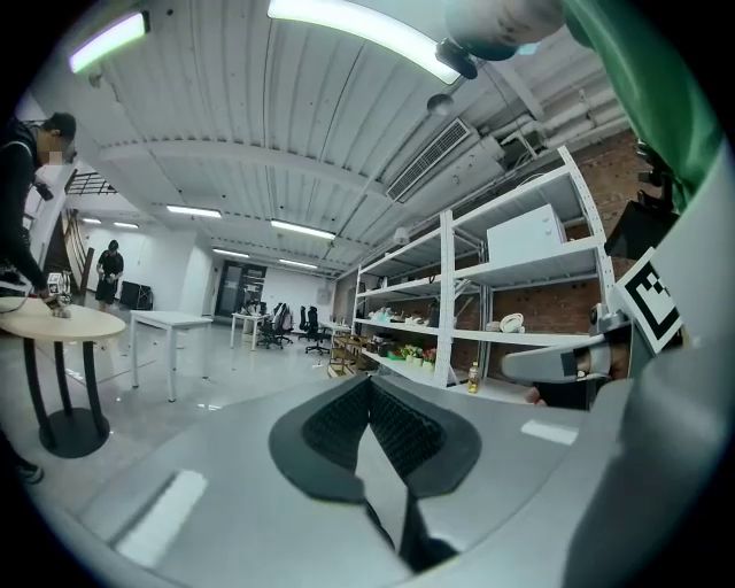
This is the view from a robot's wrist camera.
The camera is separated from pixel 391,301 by 3.03 meters.
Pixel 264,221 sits 3.35 meters from the camera.
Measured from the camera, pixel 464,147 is 1.17 meters away.
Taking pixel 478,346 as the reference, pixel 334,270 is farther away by 4.45 meters.
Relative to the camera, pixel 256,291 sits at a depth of 5.30 meters.
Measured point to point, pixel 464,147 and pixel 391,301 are 2.43 meters apart.
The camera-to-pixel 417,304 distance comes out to 2.38 meters.
